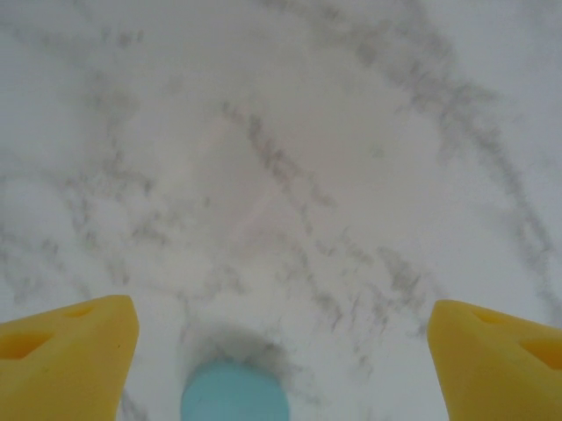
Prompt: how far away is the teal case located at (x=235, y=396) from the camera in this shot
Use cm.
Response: Close to 18.5 cm.

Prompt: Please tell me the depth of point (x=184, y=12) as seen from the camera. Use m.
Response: Somewhere near 0.218 m.

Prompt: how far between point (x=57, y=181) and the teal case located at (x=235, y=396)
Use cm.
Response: I'd say 15.6 cm.

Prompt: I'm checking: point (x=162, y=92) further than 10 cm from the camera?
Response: yes

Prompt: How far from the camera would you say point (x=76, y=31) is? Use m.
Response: It's roughly 0.202 m from the lens.

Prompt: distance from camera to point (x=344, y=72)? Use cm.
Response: About 23.9 cm.

